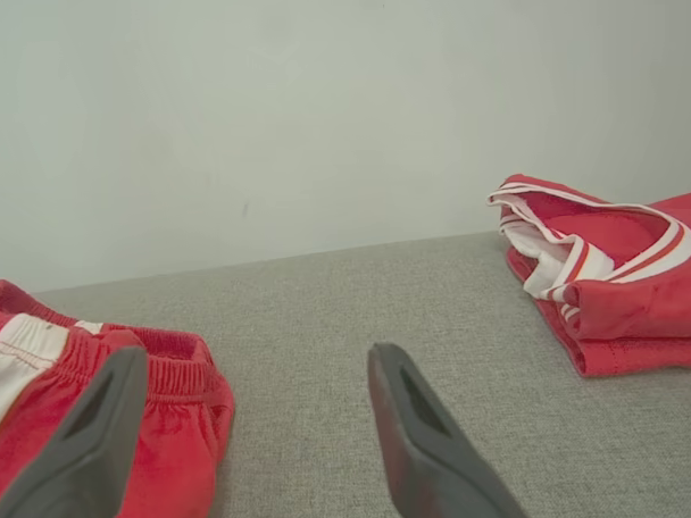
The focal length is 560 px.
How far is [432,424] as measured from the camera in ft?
0.296

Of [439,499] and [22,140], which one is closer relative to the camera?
[439,499]

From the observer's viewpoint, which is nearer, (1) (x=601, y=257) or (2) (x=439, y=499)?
(2) (x=439, y=499)

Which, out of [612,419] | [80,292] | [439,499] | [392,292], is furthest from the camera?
[80,292]

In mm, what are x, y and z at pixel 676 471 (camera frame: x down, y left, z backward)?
(79, -122, -208)

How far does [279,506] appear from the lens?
0.675 feet

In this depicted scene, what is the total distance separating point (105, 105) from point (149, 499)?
0.488 meters

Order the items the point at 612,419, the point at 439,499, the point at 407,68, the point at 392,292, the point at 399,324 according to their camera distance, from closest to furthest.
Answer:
the point at 439,499, the point at 612,419, the point at 399,324, the point at 392,292, the point at 407,68

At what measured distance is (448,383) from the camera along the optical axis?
265 mm

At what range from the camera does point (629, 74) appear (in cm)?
56.1

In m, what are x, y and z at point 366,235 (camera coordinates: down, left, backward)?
(-0.024, -0.021, -0.612)

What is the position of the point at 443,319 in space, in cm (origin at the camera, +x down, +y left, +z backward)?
(3.4, -5.5, -31.9)

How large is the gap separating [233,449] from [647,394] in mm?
181

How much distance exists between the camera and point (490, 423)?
23.8 cm

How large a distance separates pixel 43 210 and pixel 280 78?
29.8 centimetres

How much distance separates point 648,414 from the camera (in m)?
0.237

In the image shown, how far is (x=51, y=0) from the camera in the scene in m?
0.533

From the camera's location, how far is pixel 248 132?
575mm

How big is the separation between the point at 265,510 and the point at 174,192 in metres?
0.453

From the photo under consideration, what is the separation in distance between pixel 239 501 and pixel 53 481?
0.154 m

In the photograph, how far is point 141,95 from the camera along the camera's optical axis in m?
0.563

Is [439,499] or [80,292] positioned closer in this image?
[439,499]

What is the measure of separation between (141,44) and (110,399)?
0.537 meters
